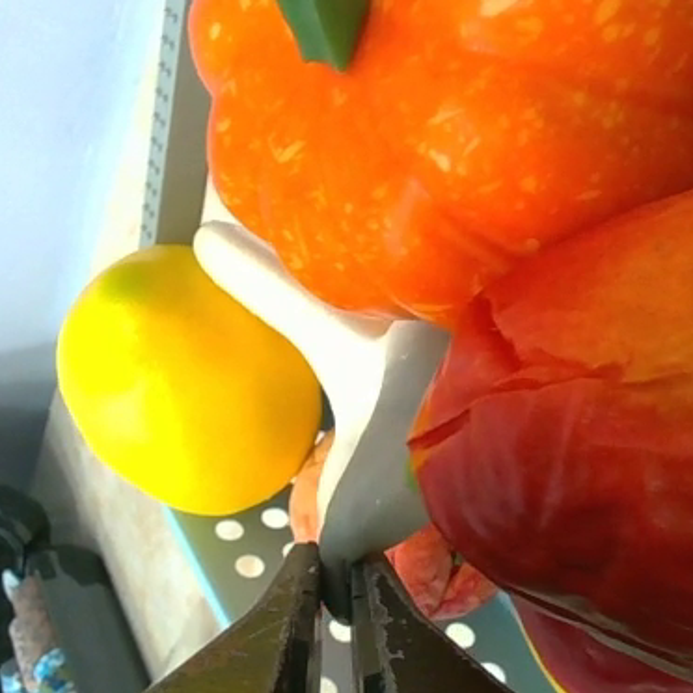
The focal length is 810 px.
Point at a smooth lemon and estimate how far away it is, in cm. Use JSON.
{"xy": [189, 386], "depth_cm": 19.0}
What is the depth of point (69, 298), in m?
0.62
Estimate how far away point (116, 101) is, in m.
0.47
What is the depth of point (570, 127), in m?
0.08
